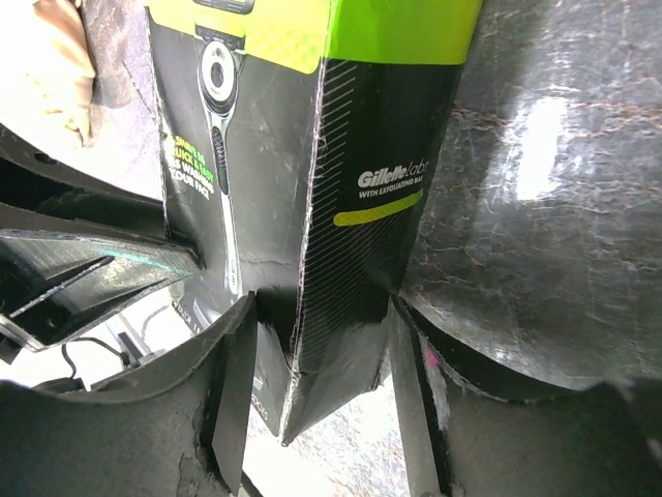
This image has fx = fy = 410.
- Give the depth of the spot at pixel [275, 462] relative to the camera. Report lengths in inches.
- about 11.8 inches
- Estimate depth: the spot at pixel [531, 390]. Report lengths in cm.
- about 6.6 centimetres
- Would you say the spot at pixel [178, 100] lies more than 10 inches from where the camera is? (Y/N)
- N
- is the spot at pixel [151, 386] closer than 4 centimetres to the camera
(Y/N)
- N
